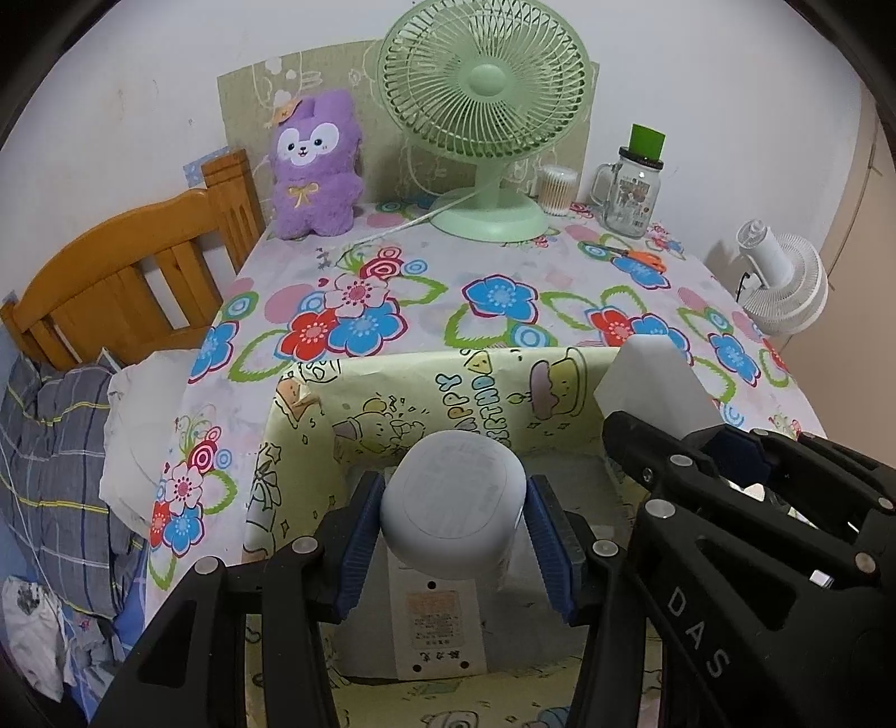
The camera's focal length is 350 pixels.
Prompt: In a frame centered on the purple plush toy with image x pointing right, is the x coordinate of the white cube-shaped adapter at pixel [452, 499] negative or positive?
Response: Positive

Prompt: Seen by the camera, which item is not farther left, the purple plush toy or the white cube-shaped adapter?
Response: The white cube-shaped adapter

